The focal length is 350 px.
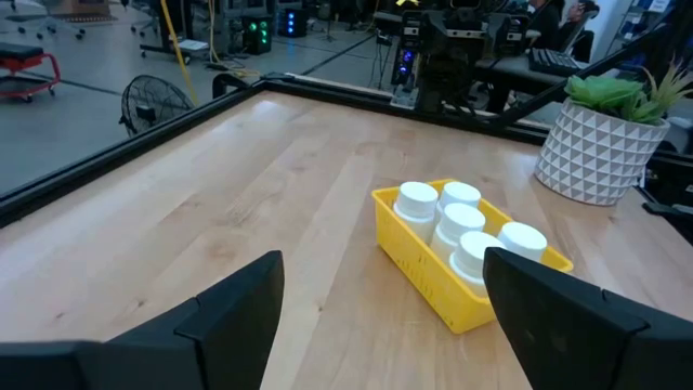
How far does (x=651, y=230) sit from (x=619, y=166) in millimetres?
101

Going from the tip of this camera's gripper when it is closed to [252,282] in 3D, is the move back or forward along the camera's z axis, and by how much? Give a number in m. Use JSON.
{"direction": "back", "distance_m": 0.027}

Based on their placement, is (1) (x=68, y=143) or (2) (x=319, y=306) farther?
(1) (x=68, y=143)

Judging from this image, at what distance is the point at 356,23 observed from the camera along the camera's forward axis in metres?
4.39

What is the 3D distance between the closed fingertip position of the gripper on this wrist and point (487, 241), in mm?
207

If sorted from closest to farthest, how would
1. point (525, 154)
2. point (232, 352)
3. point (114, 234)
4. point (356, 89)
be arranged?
point (232, 352) < point (114, 234) < point (525, 154) < point (356, 89)

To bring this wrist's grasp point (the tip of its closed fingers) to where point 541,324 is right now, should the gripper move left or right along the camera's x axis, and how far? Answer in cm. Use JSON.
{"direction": "right", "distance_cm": 3.3}

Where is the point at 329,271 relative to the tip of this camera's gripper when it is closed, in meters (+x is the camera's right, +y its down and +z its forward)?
(-0.029, 0.051, 0.231)

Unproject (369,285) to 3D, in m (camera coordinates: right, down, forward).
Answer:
(0.019, 0.082, 0.331)

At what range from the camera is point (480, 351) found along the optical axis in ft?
0.93

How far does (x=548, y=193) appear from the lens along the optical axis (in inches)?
21.74

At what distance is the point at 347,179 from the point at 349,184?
0.01 meters

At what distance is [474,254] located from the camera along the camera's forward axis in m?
0.28

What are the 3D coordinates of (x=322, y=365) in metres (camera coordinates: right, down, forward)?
(-0.020, 0.122, 0.256)

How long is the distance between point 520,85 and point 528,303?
1.24 meters

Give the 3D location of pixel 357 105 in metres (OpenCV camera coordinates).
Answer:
(0.019, -0.213, 0.801)

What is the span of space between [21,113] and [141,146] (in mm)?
2841

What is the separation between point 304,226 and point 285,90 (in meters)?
0.53

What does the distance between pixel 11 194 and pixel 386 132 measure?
1.798 feet

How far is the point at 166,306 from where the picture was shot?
0.28 m

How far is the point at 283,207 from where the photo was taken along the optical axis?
0.42 meters

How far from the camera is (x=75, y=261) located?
30.7 centimetres

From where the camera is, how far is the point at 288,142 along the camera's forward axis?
23.06 inches

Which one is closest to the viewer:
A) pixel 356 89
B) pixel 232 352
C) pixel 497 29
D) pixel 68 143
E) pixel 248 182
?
pixel 232 352

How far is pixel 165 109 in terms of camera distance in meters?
1.78

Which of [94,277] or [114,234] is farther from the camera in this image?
[114,234]
